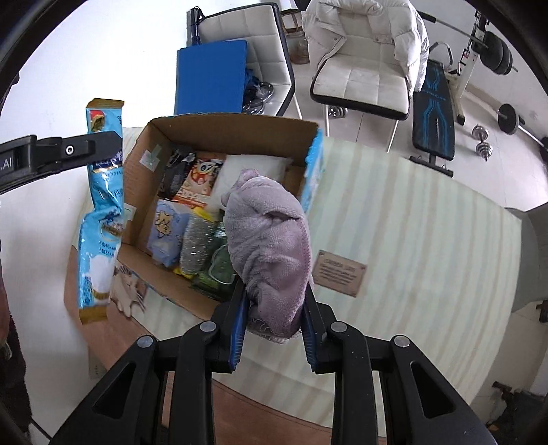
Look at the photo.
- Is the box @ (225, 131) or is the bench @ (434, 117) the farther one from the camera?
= bench
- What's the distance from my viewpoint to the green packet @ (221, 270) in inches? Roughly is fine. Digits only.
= 11
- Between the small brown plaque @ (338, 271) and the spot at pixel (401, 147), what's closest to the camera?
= small brown plaque @ (338, 271)
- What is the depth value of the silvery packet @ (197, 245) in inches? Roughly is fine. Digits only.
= 12
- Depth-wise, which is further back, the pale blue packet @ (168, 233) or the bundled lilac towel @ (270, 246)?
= pale blue packet
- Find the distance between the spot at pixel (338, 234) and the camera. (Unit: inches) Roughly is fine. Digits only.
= 12
